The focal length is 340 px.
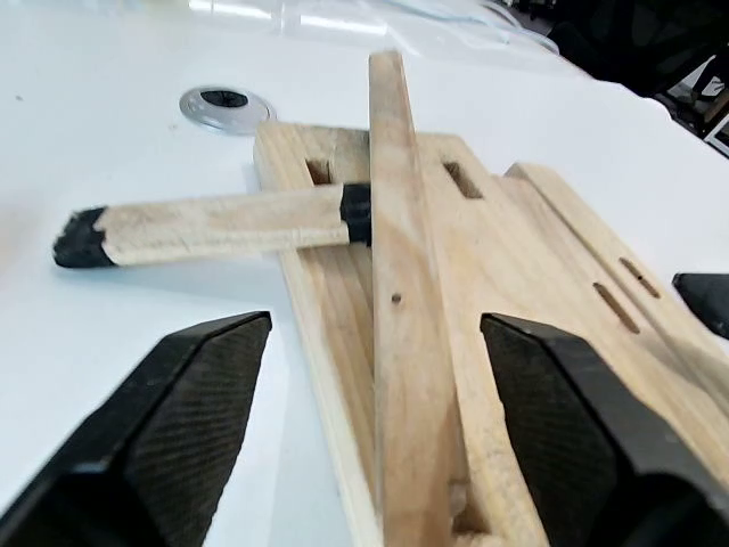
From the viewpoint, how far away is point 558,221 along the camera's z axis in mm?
228

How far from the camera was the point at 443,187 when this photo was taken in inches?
8.23

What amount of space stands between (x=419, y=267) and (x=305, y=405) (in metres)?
0.072

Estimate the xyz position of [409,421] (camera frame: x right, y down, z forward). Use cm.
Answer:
(1.0, 3.1, 8.7)

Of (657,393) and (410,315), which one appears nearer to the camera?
(410,315)

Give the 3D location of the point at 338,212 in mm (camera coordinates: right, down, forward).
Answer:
(-14, -37, 151)

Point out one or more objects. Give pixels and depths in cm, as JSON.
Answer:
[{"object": "short black-tipped crossbar", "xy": [218, 225], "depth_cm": 14.5}]

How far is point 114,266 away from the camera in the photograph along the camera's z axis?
145 millimetres

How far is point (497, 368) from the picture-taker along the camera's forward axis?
8.8 cm

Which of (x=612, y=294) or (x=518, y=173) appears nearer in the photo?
(x=612, y=294)

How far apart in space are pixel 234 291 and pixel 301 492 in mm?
90

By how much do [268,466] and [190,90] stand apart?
270mm

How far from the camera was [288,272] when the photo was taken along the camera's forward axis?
0.149 meters

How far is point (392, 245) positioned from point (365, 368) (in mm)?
45

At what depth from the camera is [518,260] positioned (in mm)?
184

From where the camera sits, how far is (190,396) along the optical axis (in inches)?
2.42

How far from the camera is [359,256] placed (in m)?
0.155

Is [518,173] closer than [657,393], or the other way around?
[657,393]
